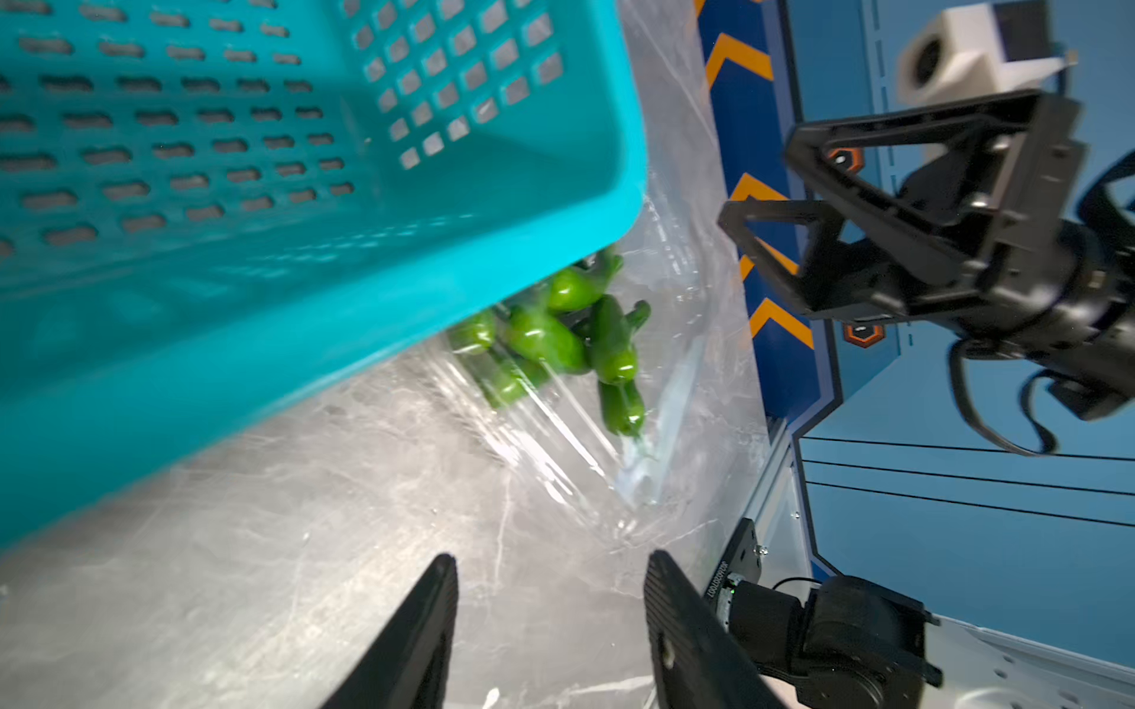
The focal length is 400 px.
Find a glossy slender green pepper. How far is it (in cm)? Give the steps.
Position in the image: (538, 335)
Edges: (541, 361), (558, 321)
Apparent size = √((558 − 541)² + (361 − 321)²) = 43 px
True size ≈ 1.9 cm
Distance from the camera = focal length × true size ÷ apparent size = 400 × 1.9 ÷ 43 = 17.7 cm
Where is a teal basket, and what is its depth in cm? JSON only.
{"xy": [289, 178], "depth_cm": 14.7}
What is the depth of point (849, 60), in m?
0.44
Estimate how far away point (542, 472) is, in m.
0.23
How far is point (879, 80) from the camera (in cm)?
43.1
